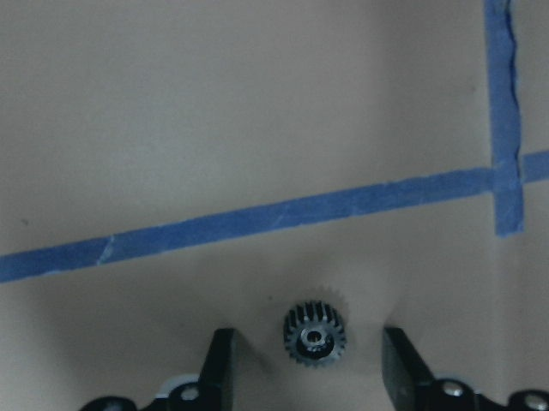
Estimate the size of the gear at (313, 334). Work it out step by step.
Actual span: about 2.3 cm
Edge pixels: (307, 303), (320, 365)
Span in pixels = sqrt((320 - 307)^2 + (365 - 303)^2) = 63 px
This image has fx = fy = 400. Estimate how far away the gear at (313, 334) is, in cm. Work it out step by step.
Distance from the camera = focal length * actual span / span in pixels = 400 * 2.3 / 63 = 14.6 cm
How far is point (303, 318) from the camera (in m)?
0.14
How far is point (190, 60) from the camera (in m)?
0.12
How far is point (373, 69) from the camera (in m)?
0.12
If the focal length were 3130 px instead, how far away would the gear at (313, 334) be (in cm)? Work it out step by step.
Distance from the camera = focal length * actual span / span in pixels = 3130 * 2.3 / 63 = 114.3 cm
